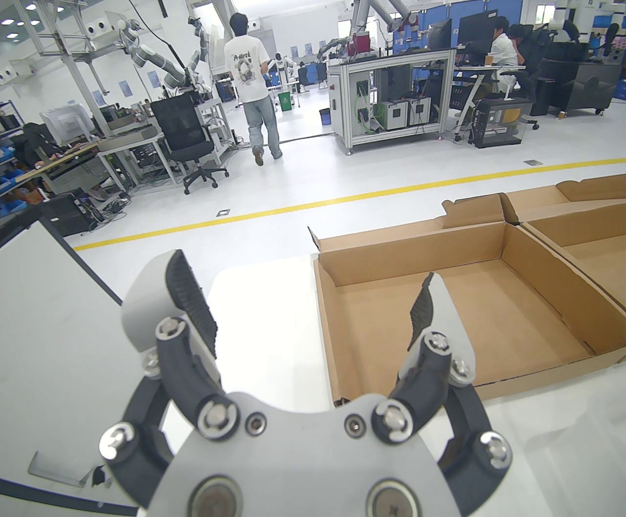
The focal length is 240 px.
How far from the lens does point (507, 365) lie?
25.8 centimetres

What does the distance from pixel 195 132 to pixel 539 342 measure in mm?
3402

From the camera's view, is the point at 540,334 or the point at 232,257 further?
the point at 232,257

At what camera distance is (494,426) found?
22.1cm

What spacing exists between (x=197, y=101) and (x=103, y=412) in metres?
3.734

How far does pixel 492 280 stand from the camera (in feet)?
1.164

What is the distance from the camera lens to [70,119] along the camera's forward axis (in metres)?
2.953

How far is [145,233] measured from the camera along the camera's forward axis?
7.501 feet

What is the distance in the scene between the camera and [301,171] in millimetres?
2714

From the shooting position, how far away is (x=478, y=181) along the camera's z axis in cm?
195.7

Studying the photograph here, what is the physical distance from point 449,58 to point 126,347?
3.652 meters

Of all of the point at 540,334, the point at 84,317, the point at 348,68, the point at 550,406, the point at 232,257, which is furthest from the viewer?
the point at 348,68

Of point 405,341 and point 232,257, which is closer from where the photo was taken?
point 405,341

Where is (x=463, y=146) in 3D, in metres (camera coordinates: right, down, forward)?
(1.752, -1.277, 2.501)

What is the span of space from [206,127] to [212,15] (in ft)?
10.614

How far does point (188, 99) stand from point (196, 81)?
92.4 centimetres

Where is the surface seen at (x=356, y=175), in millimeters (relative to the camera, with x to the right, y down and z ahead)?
(536, -900, 2413)

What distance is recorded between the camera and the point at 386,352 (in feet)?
0.983

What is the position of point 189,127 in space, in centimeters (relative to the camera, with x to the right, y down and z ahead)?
(-138.8, -161.0, 272.8)

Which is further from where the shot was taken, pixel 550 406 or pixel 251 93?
pixel 251 93

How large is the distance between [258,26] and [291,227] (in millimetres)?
5638

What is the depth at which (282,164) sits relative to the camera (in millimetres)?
3006

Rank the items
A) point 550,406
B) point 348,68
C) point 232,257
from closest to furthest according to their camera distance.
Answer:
point 550,406
point 232,257
point 348,68
